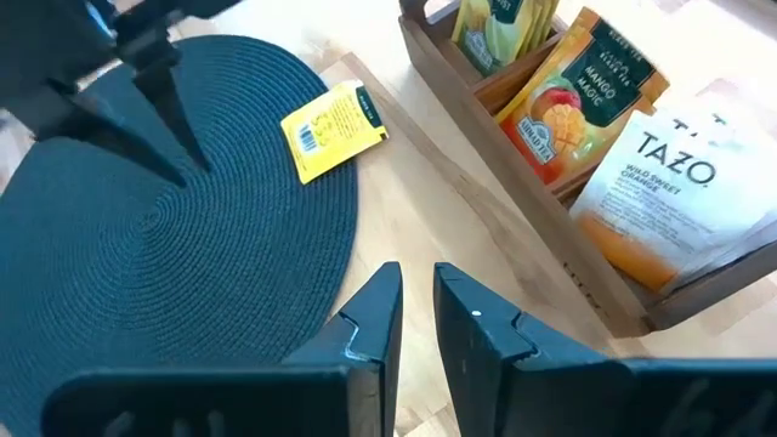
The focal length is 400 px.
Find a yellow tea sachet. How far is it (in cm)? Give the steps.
Location: (333, 128)
Opposite edges: (290, 152), (371, 105)
Size in pixels = √((371 − 290)² + (152 − 105)²) = 94 px
Actual size ≈ 7.4 cm
Distance from the camera = focal length × actual size / size in pixels = 400 × 7.4 / 94 = 31.5 cm
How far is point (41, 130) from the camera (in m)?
0.189
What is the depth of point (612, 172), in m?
0.201
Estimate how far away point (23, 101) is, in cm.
18.7
